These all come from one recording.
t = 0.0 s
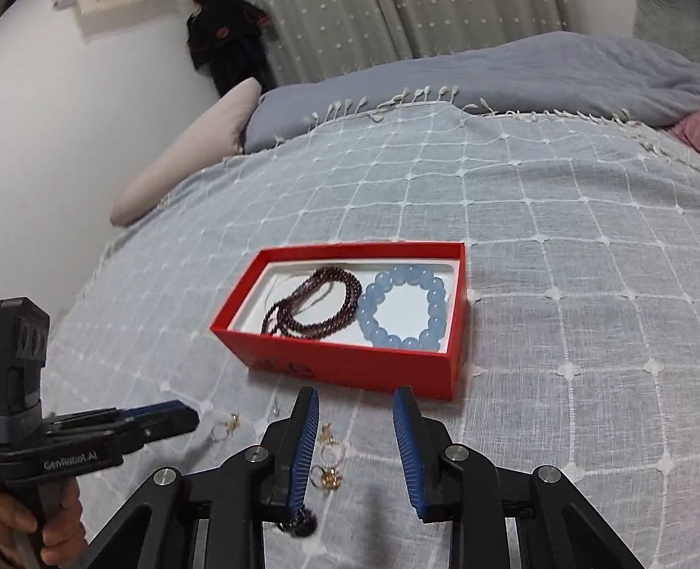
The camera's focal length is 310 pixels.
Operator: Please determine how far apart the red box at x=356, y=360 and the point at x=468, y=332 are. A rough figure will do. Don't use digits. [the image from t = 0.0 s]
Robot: Ninety-one millimetres.
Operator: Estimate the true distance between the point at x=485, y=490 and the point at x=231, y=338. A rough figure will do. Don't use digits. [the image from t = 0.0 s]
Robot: Two hundred two millimetres.
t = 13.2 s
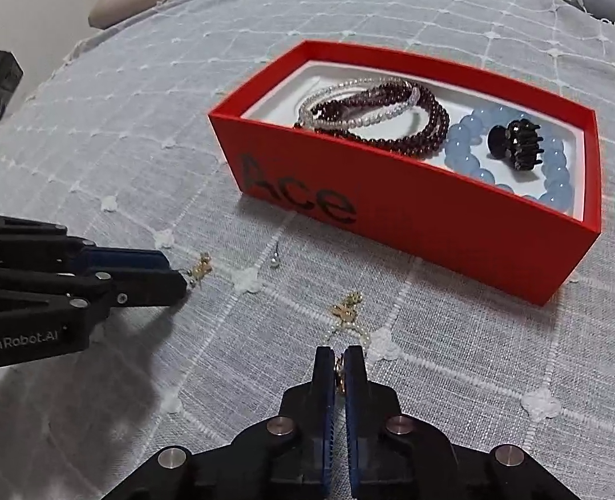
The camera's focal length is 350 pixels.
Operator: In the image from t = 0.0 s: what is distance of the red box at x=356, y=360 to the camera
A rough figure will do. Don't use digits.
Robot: One hundred seventy-nine millimetres.
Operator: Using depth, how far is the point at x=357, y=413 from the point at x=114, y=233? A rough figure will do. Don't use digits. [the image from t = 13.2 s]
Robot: Two hundred four millimetres.
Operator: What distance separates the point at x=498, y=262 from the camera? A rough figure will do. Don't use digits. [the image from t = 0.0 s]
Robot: Two hundred fifty-one millimetres.
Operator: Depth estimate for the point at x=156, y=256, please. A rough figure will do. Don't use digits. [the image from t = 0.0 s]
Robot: Five hundred forty-four millimetres.
